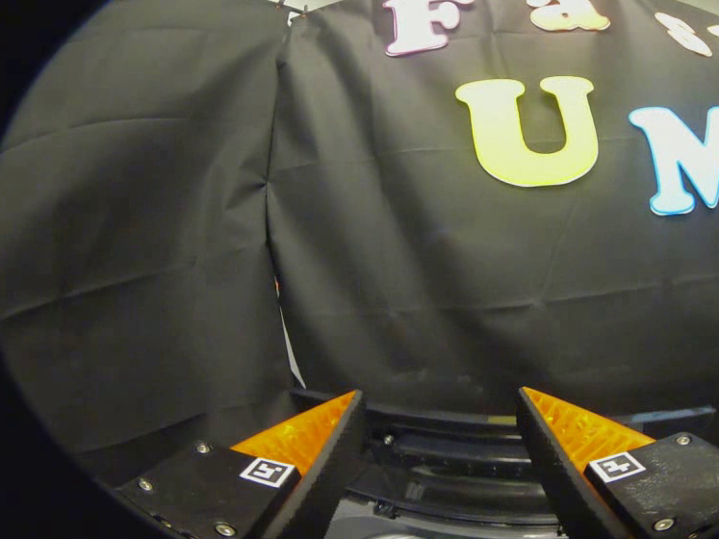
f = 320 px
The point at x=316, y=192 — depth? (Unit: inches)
The depth is 27.2 inches.
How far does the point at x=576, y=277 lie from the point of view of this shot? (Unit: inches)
About 20.9 inches from the camera.
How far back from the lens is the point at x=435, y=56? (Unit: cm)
About 62.0 centimeters.
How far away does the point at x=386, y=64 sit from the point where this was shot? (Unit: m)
It's 0.659 meters away.
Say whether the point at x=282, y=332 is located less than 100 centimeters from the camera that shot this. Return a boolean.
True
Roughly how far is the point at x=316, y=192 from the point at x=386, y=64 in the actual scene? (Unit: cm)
Around 43.8 centimeters, point to point.
